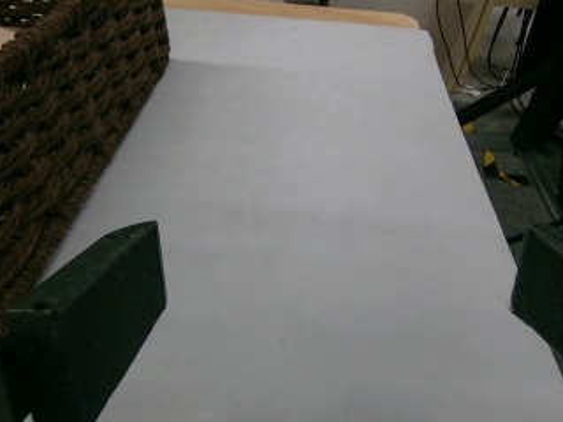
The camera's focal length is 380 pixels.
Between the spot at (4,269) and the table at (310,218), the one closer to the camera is the spot at (4,269).
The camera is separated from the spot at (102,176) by 221 mm.
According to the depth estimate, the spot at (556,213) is 1050 mm from the camera.
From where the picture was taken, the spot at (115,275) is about 75 mm away.
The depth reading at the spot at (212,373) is 147 mm.
